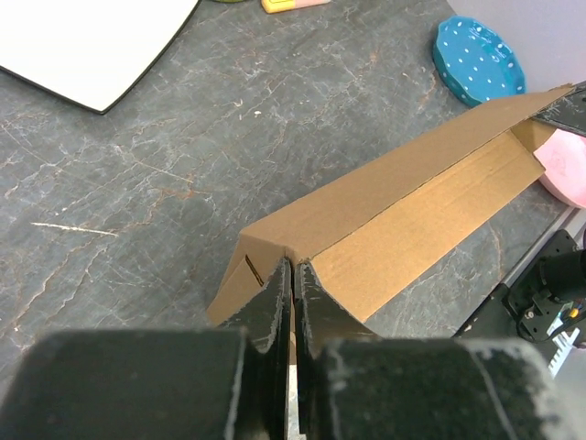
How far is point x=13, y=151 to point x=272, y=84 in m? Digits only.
0.282
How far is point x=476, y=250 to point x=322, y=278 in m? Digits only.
0.378
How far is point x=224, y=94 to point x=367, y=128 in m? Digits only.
0.193
